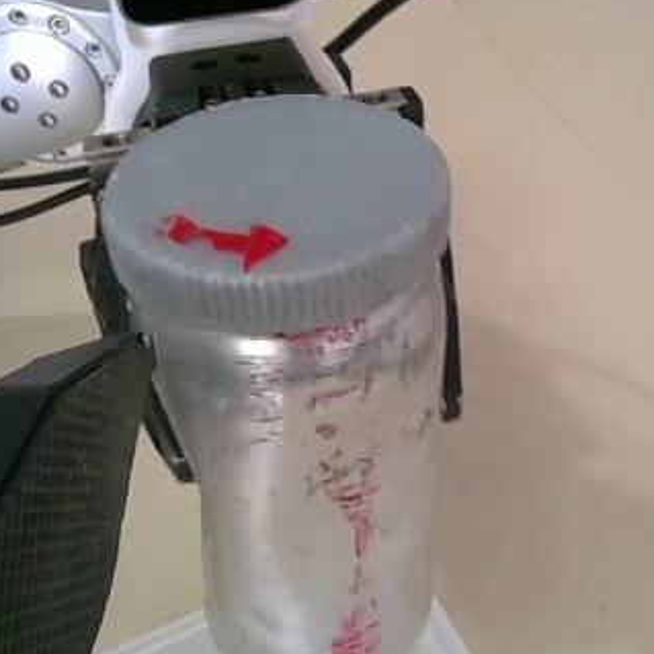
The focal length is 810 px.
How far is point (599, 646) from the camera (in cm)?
23.4
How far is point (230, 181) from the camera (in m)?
0.11
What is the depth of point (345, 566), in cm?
12.4
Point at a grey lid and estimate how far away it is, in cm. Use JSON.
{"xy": [337, 175], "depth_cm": 10.9}
